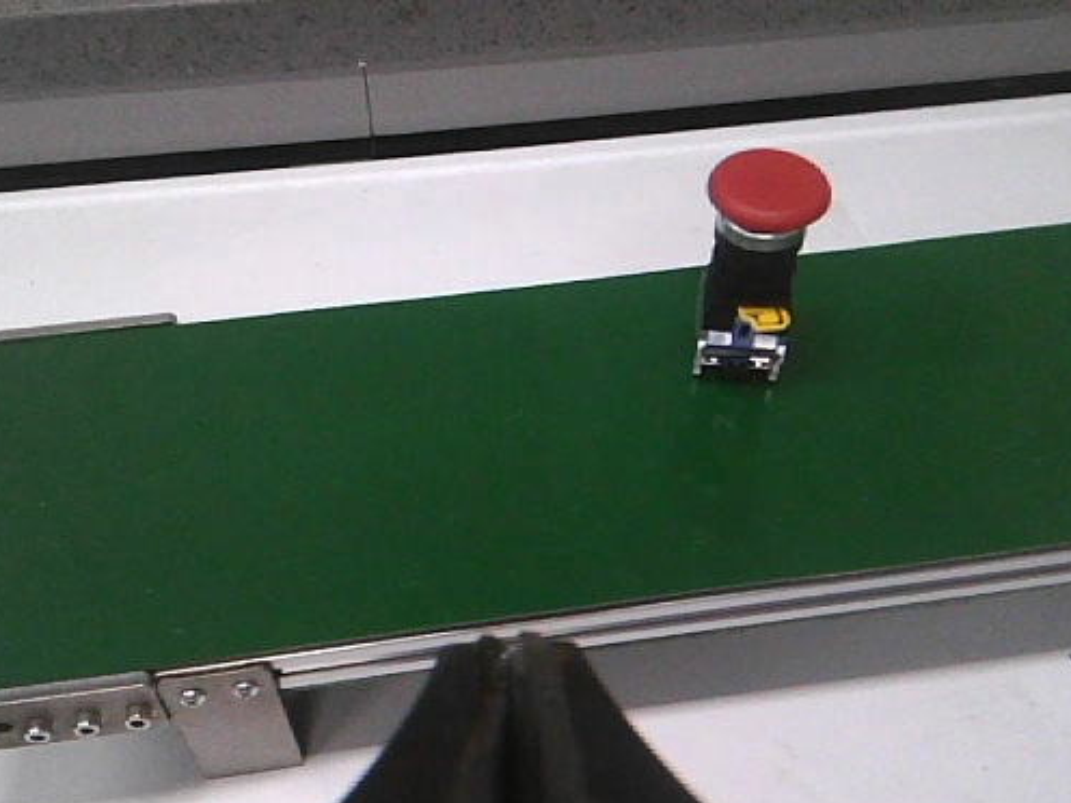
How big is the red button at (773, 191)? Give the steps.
Actual size ~ 3.7 cm
Edge pixels: (709, 191), (830, 191)
Size in pixels = 830 - 709 = 121 px
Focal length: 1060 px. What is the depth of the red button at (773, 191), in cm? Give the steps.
Depth = focal length * actual size / size in pixels = 1060 * 3.7 / 121 = 32.4 cm
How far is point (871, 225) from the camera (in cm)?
54.1
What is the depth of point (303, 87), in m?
0.547
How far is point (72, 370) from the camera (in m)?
0.392
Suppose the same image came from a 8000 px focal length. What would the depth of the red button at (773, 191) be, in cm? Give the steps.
Depth = focal length * actual size / size in pixels = 8000 * 3.7 / 121 = 244.6 cm
